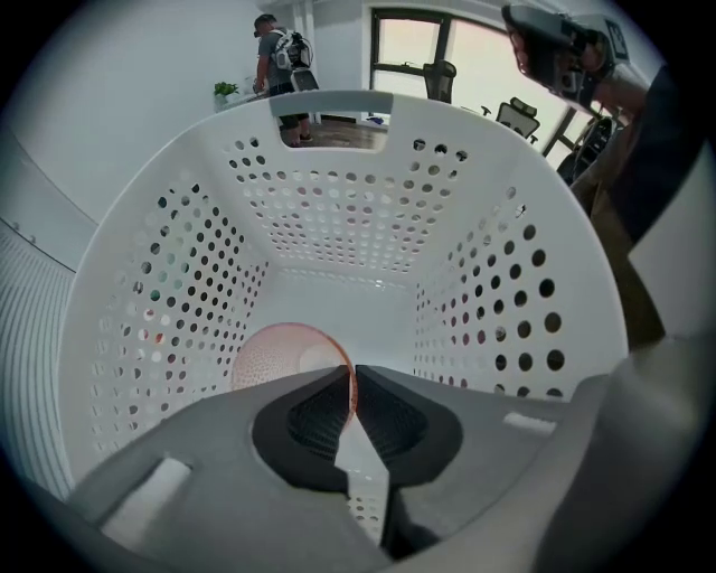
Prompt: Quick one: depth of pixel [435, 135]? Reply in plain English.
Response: Pixel [435, 135] is at a depth of 8.6 cm.

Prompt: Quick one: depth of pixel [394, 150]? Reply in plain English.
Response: The distance from the camera to pixel [394, 150] is 10.2 cm.

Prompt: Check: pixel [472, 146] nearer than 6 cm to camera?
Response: nope

